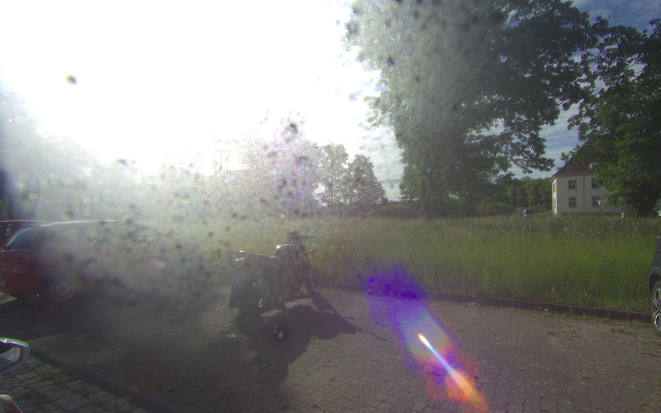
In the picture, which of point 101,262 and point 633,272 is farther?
point 101,262

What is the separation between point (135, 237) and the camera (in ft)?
26.3

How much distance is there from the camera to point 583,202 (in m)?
76.7

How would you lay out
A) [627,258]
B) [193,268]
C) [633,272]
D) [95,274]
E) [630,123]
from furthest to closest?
[630,123] > [193,268] > [95,274] > [627,258] > [633,272]

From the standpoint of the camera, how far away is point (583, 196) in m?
76.7

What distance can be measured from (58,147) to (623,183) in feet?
307

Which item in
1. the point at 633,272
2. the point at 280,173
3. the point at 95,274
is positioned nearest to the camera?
the point at 633,272

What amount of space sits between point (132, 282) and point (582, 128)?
49.5 meters

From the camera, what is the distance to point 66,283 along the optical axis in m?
6.11

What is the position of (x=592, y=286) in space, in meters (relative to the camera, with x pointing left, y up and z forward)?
(-4.18, -1.23, 5.38)

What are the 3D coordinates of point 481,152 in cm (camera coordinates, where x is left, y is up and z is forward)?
(-1092, 376, 2463)

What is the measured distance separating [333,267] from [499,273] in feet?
11.0

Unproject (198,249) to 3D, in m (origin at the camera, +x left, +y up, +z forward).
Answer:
(3.37, -1.05, 8.67)

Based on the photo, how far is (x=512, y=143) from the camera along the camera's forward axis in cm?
2531

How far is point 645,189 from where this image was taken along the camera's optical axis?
121 ft

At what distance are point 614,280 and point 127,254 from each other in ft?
29.2

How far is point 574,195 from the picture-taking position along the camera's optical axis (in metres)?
77.7

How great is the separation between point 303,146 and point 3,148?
39348 mm

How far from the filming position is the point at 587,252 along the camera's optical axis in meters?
5.93

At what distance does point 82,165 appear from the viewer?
64.4m

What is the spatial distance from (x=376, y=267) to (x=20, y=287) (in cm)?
631
